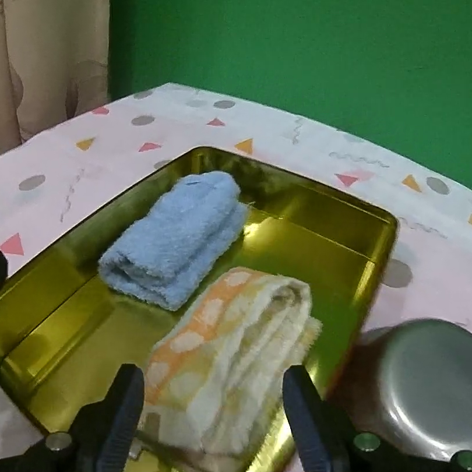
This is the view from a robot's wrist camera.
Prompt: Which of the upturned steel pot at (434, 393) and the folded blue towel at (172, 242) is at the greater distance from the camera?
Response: the folded blue towel

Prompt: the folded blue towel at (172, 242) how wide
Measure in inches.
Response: 2.5 in

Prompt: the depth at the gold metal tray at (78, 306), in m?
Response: 0.232 m

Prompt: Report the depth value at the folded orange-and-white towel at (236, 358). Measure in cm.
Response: 16.2 cm

